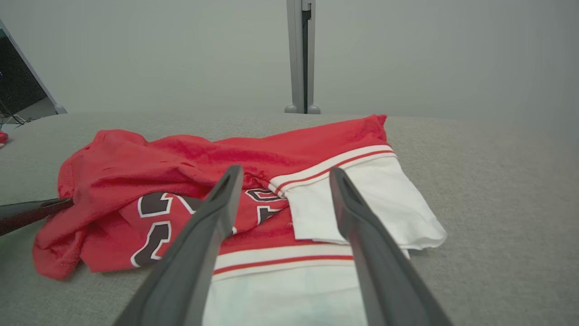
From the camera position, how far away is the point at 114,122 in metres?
0.41

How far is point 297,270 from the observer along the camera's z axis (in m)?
0.16

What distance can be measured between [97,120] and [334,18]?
22.27 inches

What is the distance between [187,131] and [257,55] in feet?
1.19

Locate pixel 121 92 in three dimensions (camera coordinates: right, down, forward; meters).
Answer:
(-0.599, -0.242, 0.772)

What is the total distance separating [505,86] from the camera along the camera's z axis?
1.742ft

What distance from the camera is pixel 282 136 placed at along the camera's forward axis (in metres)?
0.29

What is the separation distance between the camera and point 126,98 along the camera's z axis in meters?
0.79

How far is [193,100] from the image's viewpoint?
73.5 centimetres

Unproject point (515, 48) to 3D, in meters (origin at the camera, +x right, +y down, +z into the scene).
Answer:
(0.523, -0.258, 0.478)

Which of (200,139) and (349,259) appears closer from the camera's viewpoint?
(349,259)

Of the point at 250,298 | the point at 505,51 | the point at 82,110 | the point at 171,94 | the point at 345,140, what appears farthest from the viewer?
the point at 82,110

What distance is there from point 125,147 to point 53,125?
0.36m

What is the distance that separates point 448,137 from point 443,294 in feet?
0.76

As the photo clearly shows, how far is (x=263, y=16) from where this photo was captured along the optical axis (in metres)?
0.55

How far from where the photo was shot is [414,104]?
0.61 m

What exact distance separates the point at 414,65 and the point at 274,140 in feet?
1.57

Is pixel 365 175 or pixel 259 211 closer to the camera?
pixel 259 211

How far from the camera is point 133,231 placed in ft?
0.60

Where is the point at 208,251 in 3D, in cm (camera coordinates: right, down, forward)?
(-2.5, 2.8, 6.8)

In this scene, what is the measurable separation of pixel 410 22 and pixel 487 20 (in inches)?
6.41

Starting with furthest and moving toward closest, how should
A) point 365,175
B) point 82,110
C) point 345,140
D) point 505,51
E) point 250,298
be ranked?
point 82,110 → point 505,51 → point 345,140 → point 365,175 → point 250,298

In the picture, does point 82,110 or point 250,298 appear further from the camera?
point 82,110
